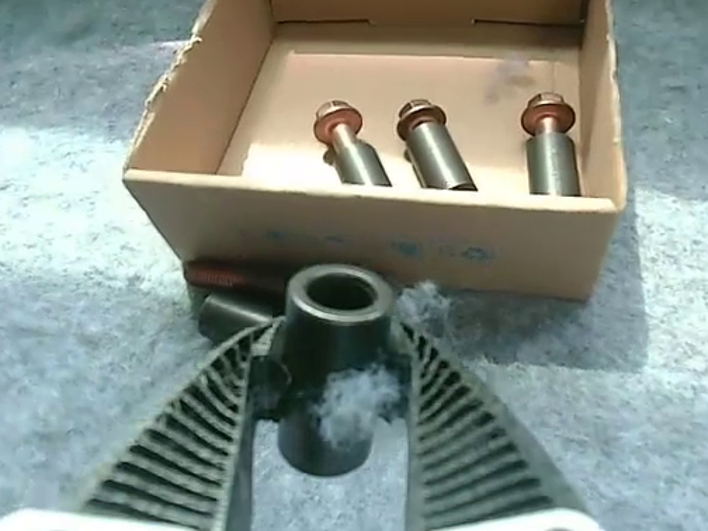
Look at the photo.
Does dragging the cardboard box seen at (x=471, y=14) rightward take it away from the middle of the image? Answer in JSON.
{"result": "yes"}

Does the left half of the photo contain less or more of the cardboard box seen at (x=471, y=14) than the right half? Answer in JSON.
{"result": "less"}

